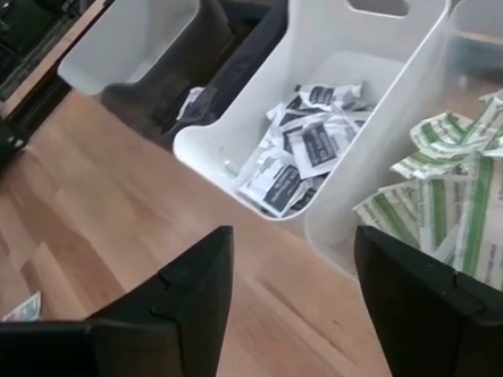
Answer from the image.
Operator: Which is closer to the gripper's jaws: the white bin at (x=344, y=45), or the green-striped packet at (x=387, y=210)? Reply in plain English.
Robot: Of the white bin at (x=344, y=45) and the green-striped packet at (x=387, y=210), the fingers are closer to the green-striped packet.
